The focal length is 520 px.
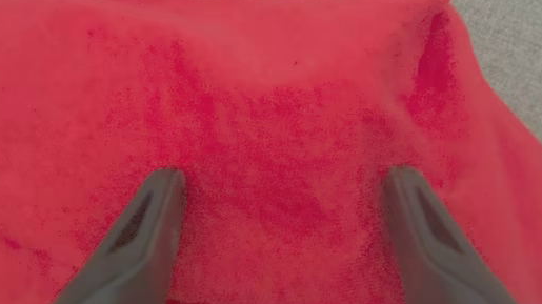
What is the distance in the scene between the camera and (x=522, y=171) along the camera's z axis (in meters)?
0.136

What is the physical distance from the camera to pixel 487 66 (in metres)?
0.189

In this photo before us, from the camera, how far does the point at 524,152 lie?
0.454 ft

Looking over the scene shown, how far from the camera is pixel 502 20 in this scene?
197mm

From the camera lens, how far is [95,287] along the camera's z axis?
0.251ft

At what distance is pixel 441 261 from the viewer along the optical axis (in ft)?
0.260
